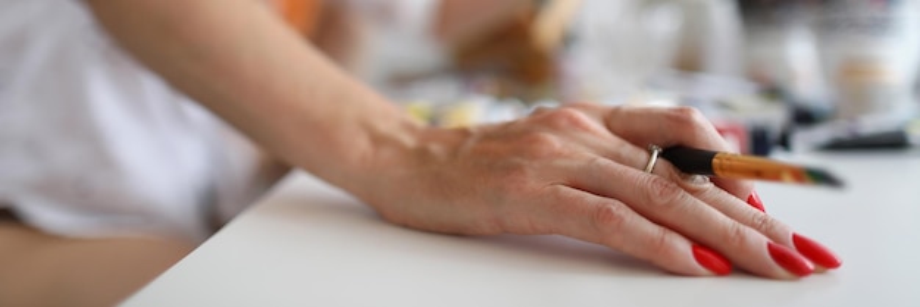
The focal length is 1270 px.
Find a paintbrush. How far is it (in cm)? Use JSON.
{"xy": [745, 166], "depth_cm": 46.8}
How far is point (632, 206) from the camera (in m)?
0.499
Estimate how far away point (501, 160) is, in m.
0.536
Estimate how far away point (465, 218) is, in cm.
52.9
